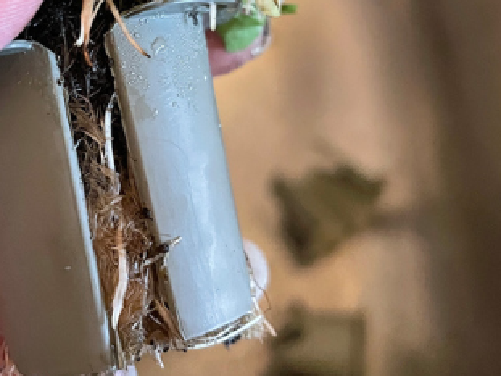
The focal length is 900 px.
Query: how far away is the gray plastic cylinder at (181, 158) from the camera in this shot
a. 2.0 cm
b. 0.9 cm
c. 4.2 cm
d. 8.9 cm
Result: d
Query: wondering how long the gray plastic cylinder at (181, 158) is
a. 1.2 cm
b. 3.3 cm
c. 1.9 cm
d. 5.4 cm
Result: b
